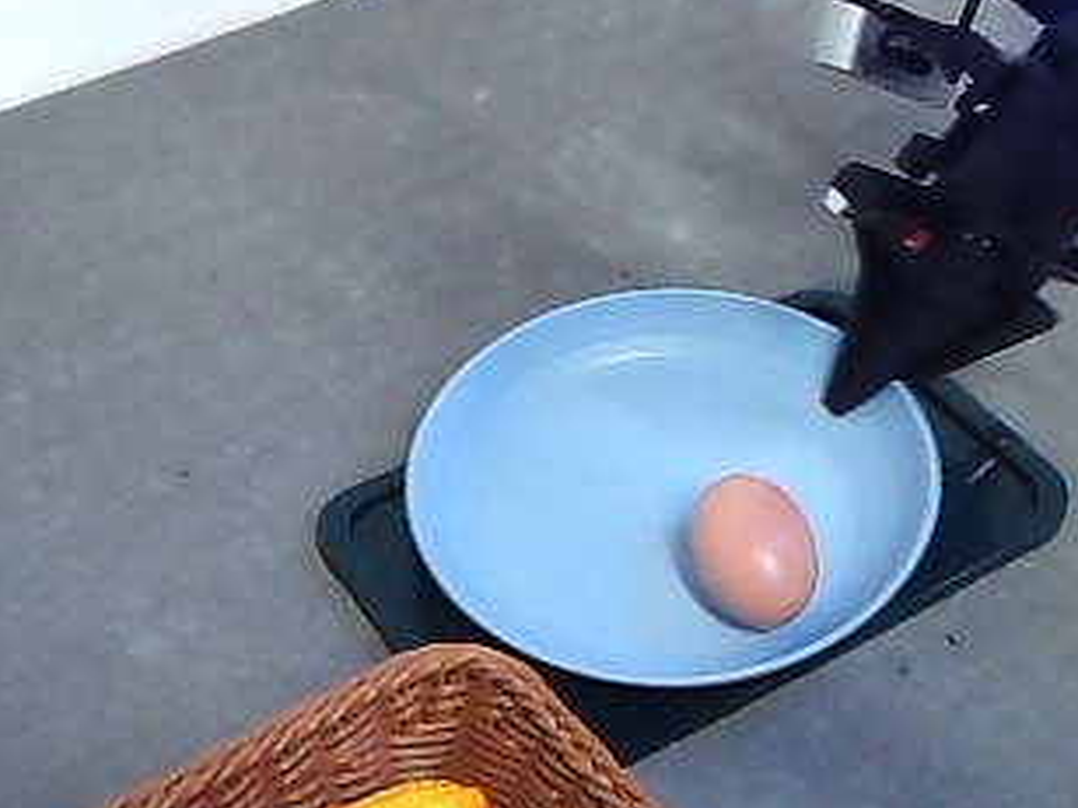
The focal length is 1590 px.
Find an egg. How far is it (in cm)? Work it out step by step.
Position in the image: (757, 561)
Edge pixels: (687, 550), (817, 550)
Size in pixels = 817 - 687 = 130 px
Real size ~ 4.8 cm
Depth = focal length * real size / size in pixels = 1590 * 4.8 / 130 = 58.7 cm
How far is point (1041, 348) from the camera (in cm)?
70.9
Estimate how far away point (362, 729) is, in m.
0.514
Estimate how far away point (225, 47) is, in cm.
88.3
